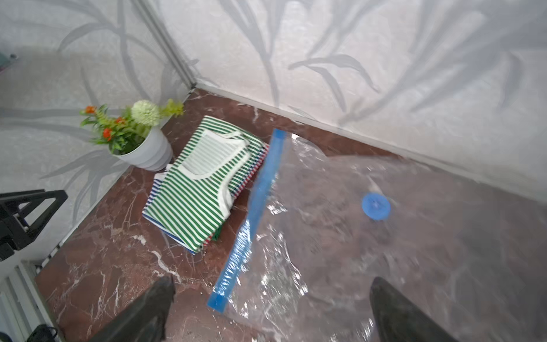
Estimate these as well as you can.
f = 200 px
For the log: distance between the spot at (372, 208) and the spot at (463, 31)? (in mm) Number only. 295
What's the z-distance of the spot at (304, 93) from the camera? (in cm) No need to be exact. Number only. 55
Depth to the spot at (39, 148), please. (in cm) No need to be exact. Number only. 50
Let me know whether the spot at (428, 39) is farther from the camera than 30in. No.
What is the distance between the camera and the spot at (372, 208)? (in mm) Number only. 415
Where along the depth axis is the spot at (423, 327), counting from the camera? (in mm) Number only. 66
